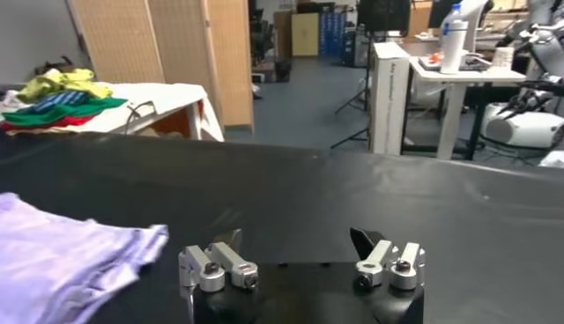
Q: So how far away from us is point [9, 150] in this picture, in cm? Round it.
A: 70 cm.
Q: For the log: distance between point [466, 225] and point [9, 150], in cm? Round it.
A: 98 cm.
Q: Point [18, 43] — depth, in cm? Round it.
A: 285 cm.
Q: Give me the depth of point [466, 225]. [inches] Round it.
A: 15 in.
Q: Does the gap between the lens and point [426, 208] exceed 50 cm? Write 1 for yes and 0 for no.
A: 0
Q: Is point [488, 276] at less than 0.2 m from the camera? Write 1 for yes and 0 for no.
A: 0
